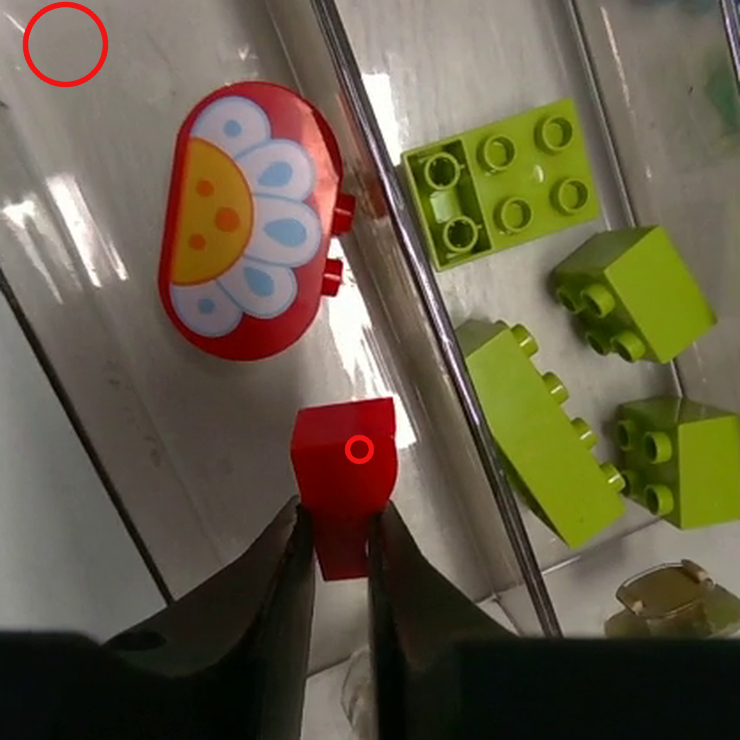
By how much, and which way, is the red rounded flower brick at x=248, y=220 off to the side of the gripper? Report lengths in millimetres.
23 millimeters left.
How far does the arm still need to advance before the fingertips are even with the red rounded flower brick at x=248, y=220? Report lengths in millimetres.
Approx. 58 millimeters.
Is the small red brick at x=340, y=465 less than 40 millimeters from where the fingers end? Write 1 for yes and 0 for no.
1
